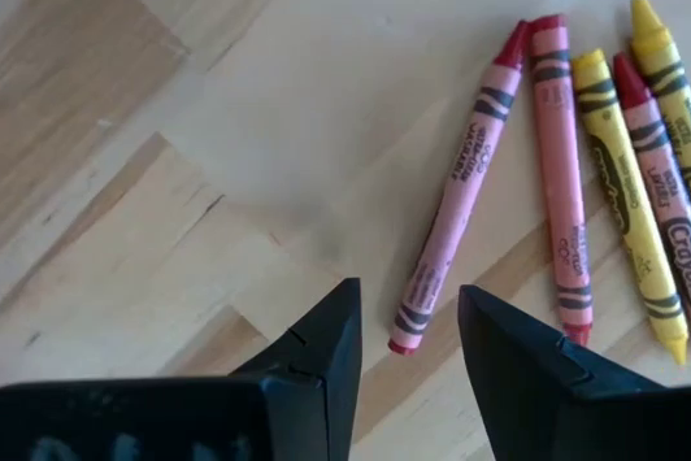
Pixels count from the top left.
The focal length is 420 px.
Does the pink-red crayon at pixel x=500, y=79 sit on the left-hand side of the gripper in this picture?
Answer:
No.
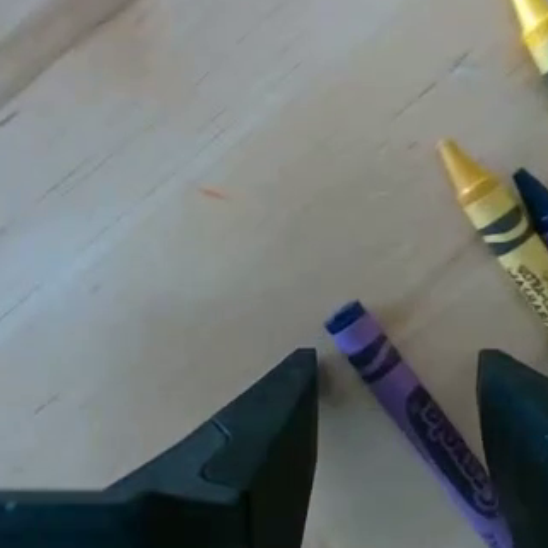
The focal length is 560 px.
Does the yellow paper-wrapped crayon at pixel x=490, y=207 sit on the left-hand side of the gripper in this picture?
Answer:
No.
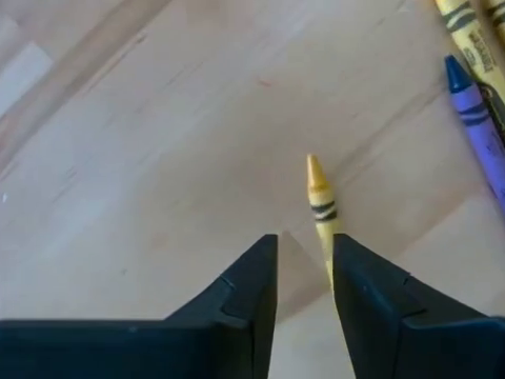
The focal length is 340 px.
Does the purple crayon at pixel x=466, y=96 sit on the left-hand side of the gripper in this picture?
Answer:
No.
